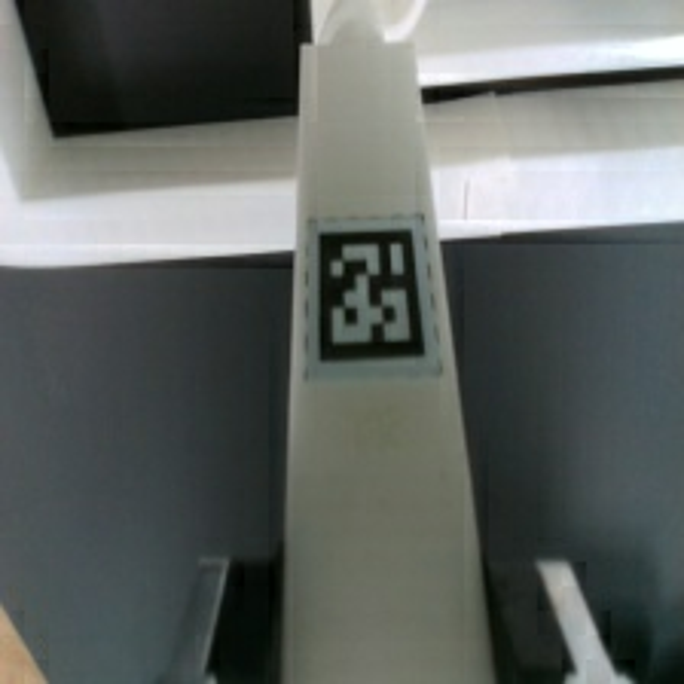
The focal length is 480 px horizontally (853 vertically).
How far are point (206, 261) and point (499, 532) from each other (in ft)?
0.716

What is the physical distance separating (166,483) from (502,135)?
24.5 cm

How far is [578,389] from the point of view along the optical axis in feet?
0.916

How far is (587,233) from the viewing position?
0.239m

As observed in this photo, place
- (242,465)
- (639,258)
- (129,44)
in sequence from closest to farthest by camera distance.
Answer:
1. (129,44)
2. (639,258)
3. (242,465)

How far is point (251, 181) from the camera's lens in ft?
0.658

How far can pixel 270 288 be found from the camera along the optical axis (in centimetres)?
25.8

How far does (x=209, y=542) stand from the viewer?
0.346m

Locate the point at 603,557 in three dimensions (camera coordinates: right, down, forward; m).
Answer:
(0.179, 0.087, 0.338)

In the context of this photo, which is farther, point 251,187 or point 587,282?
point 587,282

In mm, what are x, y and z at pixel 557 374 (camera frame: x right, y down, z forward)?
(120, 12, 275)

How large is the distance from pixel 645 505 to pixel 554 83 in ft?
0.643

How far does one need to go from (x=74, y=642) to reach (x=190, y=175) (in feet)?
1.040

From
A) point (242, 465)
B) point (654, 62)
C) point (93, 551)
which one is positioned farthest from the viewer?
point (93, 551)

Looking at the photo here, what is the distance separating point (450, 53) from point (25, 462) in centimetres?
30.6

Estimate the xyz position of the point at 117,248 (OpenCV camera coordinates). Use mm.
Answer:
(-100, -22, 212)

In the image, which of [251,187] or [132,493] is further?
[132,493]

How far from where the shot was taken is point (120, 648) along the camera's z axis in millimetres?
408

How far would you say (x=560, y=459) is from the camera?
0.992ft

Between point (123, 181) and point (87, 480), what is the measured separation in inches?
6.60

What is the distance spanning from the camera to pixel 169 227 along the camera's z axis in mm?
207

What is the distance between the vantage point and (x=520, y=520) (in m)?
0.326

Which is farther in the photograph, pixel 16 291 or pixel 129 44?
pixel 16 291
